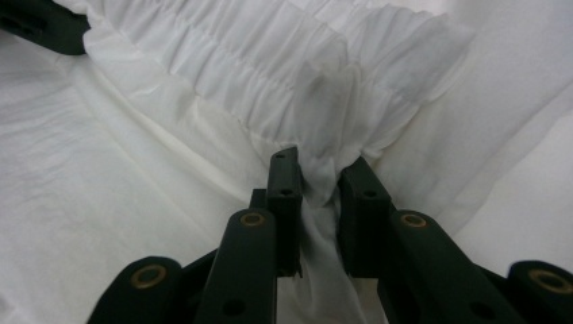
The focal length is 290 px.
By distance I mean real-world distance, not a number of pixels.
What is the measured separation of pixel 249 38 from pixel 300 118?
4.6cm

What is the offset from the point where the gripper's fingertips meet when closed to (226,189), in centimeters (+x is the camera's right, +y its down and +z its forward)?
(-3.2, 0.2, 0.0)

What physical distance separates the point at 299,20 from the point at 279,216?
0.285ft

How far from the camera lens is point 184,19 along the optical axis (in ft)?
0.399

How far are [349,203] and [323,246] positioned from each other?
0.016 metres

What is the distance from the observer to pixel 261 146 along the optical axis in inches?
4.30

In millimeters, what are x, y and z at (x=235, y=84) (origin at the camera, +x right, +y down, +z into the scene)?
(-19, -30, 113)

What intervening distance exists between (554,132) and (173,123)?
14.3cm

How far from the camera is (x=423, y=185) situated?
9.5 cm

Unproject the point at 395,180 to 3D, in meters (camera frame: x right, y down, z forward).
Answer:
(0.036, 0.006, 0.097)

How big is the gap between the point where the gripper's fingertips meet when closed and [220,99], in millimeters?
48

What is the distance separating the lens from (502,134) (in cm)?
9.7

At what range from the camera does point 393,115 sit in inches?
3.85

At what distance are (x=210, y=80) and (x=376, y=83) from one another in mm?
64

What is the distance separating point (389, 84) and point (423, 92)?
13 mm

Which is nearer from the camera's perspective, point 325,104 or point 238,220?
point 238,220

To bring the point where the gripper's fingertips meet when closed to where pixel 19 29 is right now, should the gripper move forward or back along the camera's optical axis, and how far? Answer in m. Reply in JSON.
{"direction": "forward", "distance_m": 0.044}

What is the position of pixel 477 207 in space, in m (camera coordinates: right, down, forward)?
(0.061, 0.014, 0.092)

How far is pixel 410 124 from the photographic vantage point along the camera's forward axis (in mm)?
101

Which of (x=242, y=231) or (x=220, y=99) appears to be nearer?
(x=242, y=231)

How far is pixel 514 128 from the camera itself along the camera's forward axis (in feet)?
0.322

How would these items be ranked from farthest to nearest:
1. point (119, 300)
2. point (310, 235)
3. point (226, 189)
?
point (226, 189), point (310, 235), point (119, 300)

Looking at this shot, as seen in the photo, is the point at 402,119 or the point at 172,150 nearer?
the point at 402,119

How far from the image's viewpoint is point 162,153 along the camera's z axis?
127 millimetres

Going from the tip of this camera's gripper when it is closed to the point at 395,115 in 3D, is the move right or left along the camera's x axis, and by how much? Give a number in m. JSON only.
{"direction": "right", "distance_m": 0.028}

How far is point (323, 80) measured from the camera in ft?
0.290

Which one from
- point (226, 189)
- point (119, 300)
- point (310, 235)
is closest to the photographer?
point (119, 300)
